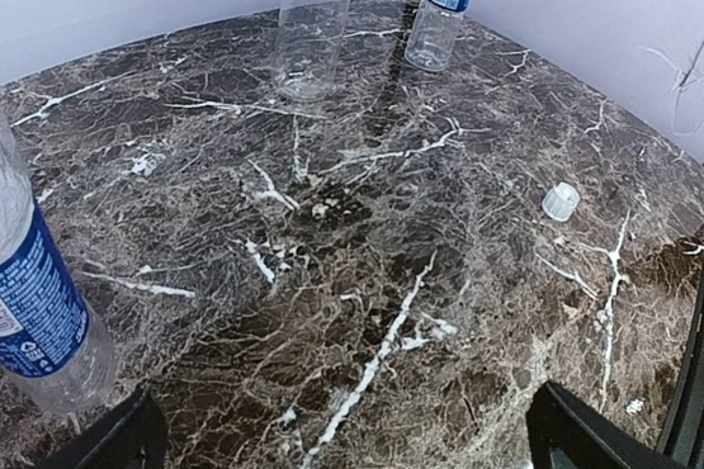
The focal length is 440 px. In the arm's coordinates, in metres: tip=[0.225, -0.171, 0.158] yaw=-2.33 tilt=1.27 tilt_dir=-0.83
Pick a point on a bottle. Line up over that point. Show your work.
Bottle: at (9, 288)
Where the gripper would land: below the picture
Error right in the picture ≈ -0.114 m
Error up in the picture ≈ 0.031 m
Picture right, in the arm's axes = (cos(yaw), sin(yaw)) = (cos(-2.33), sin(-2.33)) = (-0.688, -0.725)
Picture up, in the arm's axes = (-sin(yaw), cos(yaw)) = (0.725, -0.688)
Move = error right * picture right + error up * picture up = -0.114 * (-0.688, -0.725) + 0.031 * (0.725, -0.688) = (0.101, 0.061) m
Goal = tip + move = (0.225, -0.171) + (0.101, 0.061) = (0.326, -0.110) m
Length of the move = sqrt(0.101^2 + 0.061^2) = 0.118 m
Already lined up (within 0.02 m)? 0.118 >= 0.02, so no
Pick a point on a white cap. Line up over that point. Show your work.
White cap: at (561, 202)
Where the gripper would land: below the picture
Error right in the picture ≈ 0.238 m
Error up in the picture ≈ 0.240 m
Picture right, in the arm's axes = (cos(yaw), sin(yaw)) = (cos(-2.33), sin(-2.33)) = (-0.688, -0.725)
Picture up, in the arm's axes = (-sin(yaw), cos(yaw)) = (0.725, -0.688)
Move = error right * picture right + error up * picture up = 0.238 * (-0.688, -0.725) + 0.240 * (0.725, -0.688) = (0.010, -0.338) m
Goal = tip + move = (0.225, -0.171) + (0.010, -0.338) = (0.235, -0.509) m
Length of the move = sqrt(0.010^2 + (-0.338)^2) = 0.338 m
Already lined up (within 0.02 m)? 0.338 >= 0.02, so no
